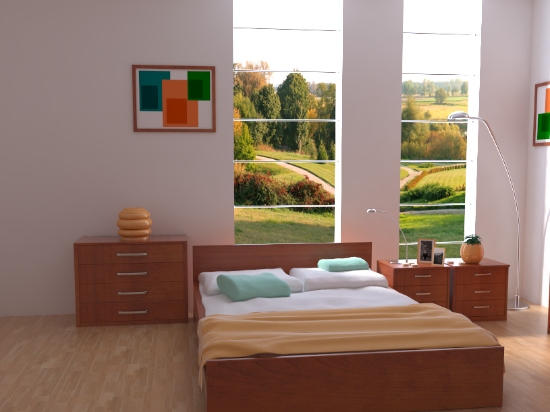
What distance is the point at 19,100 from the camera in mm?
4533

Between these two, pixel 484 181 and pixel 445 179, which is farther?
pixel 445 179

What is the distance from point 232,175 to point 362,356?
2.40 m

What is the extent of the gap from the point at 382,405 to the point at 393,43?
10.5 feet

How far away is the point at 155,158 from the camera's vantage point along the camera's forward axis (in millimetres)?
4728

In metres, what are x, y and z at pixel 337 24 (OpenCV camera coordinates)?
(0.52, -1.51, 5.05)

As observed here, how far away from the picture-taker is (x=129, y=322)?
4371mm

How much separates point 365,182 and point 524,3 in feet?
6.64

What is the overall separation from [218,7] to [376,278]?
7.95 ft

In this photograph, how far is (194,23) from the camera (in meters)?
4.71

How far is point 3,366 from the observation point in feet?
11.3

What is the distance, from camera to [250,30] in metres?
6.85

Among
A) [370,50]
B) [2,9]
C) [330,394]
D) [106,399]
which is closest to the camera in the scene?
[330,394]

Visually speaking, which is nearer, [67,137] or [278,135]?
[67,137]

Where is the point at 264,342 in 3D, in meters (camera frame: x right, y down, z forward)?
(-0.05, 0.65, 2.82)

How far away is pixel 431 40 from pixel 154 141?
12.4 ft

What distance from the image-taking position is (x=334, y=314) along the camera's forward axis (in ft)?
11.0

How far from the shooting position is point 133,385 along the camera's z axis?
315cm

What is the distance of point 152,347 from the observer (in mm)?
3821

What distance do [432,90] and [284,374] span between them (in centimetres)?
507

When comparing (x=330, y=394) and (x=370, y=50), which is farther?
(x=370, y=50)

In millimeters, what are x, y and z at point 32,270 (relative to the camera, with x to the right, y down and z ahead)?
(-1897, 502, 4624)

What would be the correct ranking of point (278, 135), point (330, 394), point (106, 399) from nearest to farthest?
point (330, 394), point (106, 399), point (278, 135)
